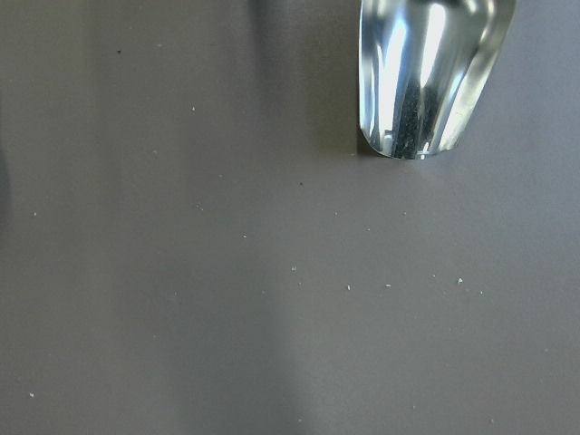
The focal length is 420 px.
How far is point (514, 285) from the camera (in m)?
0.31
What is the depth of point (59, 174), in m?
0.32
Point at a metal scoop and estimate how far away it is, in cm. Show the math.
Pixel: (428, 52)
Endpoints: (359, 79), (486, 79)
Size in pixels = 486 - 359 = 127 px
Physical size ≈ 8.5 cm
Distance = focal length × physical size / size in pixels = 420 × 8.5 / 127 = 28.1 cm
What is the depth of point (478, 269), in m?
0.31
